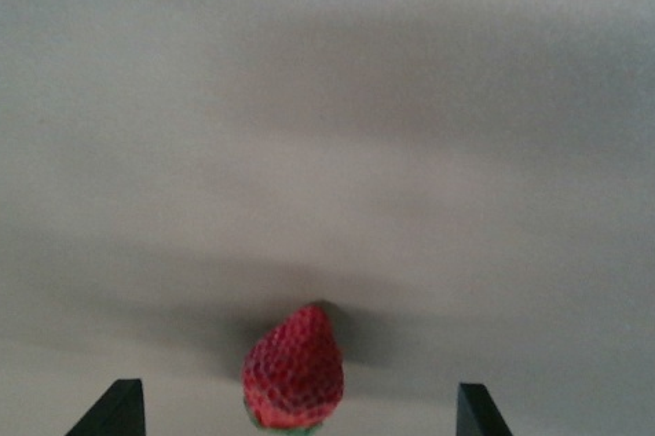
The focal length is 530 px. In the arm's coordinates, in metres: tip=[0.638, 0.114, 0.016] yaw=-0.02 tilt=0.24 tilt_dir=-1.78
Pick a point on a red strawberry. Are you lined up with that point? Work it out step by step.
Red strawberry: pixel (292, 369)
Where the gripper would land: (305, 392)
Gap right in the picture ≈ -0.003 m
Gap up in the picture ≈ 0.012 m
Picture right, in the arm's axes = (cos(yaw), sin(yaw)) = (cos(-0.02), sin(-0.02)) = (1.000, -0.020)
Picture up, in the arm's axes = (-sin(yaw), cos(yaw)) = (0.020, 1.000)
Move = gap right · picture right + gap up · picture up = -0.003 · (1.000, -0.020) + 0.012 · (0.020, 1.000) = (-0.003, 0.012) m
Goal = tip + move = (0.638, 0.114) + (-0.003, 0.012) = (0.635, 0.126) m
Distance to move = √((-0.003)² + 0.012²) = 0.012 m
Lined up (within 0.02 m)? 0.012 < 0.02, so yes
